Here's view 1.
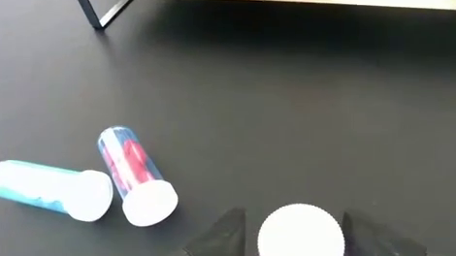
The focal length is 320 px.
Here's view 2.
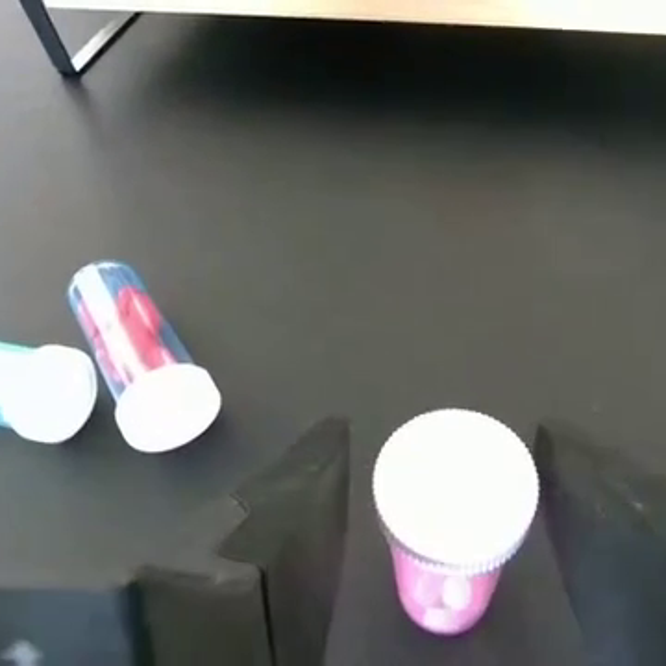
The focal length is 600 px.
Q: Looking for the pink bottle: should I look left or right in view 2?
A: Right.
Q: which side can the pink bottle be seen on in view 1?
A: Right.
